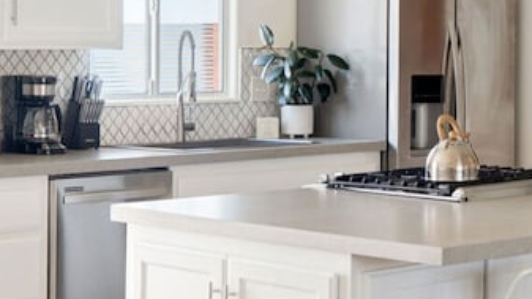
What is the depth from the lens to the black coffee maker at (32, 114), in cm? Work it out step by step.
Opposite edges: (32, 74), (32, 153)
True span parallel to the image plane: about 32.2 cm
Apparent span = 153 - 74 = 79 px
Focal length: about 1440 px
Distance = focal length * true span / apparent span = 1440 * 32.2 / 79 = 586.9 cm
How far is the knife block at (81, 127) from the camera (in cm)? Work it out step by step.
Opposite edges: (85, 99), (85, 149)
True span parallel to the image plane: about 20.9 cm
Apparent span = 149 - 99 = 50 px
Distance = focal length * true span / apparent span = 1440 * 20.9 / 50 = 601.9 cm
